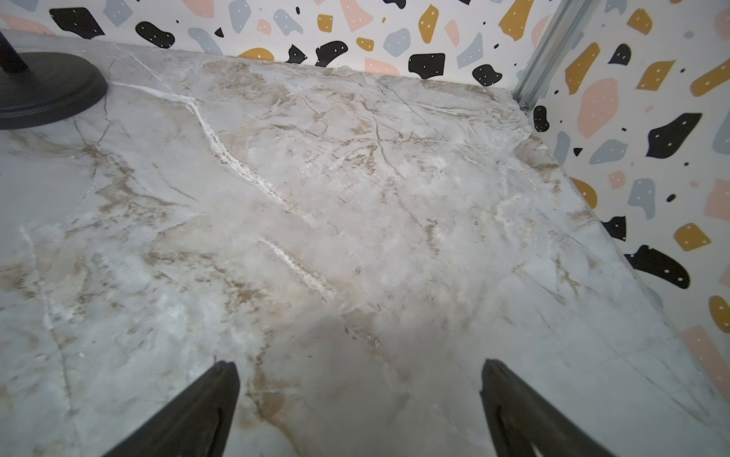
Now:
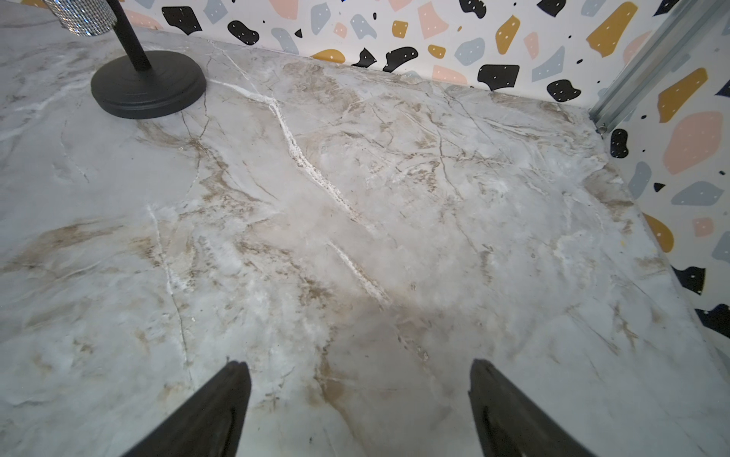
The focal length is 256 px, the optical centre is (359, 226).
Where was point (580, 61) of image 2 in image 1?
[496, 45]
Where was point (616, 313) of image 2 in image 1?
[557, 265]
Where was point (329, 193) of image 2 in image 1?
[259, 187]
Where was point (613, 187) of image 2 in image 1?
[540, 153]
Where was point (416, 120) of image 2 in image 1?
[351, 108]
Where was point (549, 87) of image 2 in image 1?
[474, 72]
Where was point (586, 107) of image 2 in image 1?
[508, 88]
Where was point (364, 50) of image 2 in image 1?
[292, 47]
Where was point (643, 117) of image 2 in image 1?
[556, 92]
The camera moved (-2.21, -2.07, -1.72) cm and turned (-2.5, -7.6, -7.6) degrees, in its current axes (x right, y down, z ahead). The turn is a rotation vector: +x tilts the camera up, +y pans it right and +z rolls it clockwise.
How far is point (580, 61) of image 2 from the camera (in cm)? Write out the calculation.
Match in image 1: (496, 45)
Lens distortion: small, but non-square pixels can throw off triangulation
Depth by eye: about 35.7 cm
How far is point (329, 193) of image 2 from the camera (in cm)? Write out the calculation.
Match in image 1: (259, 187)
Lens distortion: small
Corrected for the turn = (259, 187) rotated by (2.5, 7.6, 7.6) degrees = (302, 167)
Disparity in x = 302 - 329 = -27 px
Pixels from centre = 302 - 359 = -57 px
Depth = (focal length * move right - pixels from centre * move ahead) / disparity = (256 * (-2.21) - (-57) * (-1.72)) / (-27) = (-565.76 - 98.04) / (-27) = -663.8 / (-27) = 24.6 cm
